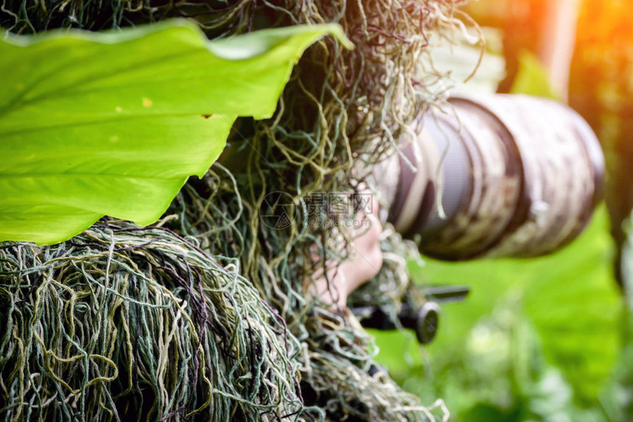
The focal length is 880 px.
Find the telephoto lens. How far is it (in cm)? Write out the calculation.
Position in the image: (494, 178)
Endpoints: (382, 196), (603, 160)
Apparent size = sqrt((603 - 382)^2 + (196 - 160)^2) = 224 px
Actual size ≈ 25.0 cm
Distance = focal length * actual size / apparent size = 880 * 25.0 / 224 = 98.2 cm
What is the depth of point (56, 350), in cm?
57.0
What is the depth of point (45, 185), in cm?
52.6
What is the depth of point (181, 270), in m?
0.618
